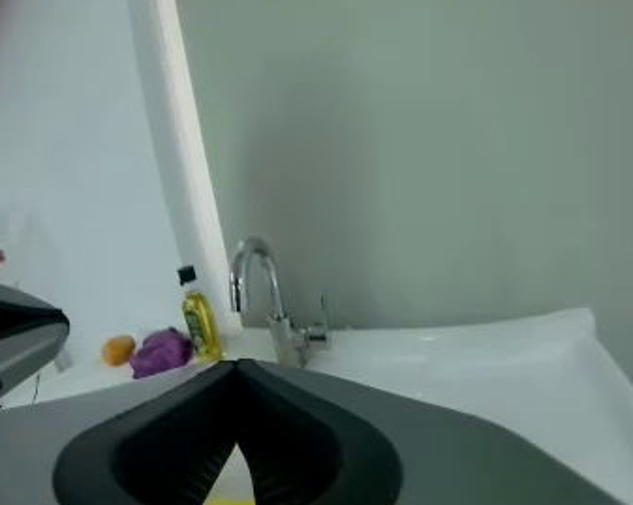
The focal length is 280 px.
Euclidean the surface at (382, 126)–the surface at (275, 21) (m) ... 0.293
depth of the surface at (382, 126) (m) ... 0.468
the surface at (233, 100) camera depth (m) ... 0.511
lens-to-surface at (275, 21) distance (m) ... 0.439
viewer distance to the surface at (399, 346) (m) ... 0.507
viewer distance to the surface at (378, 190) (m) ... 0.505
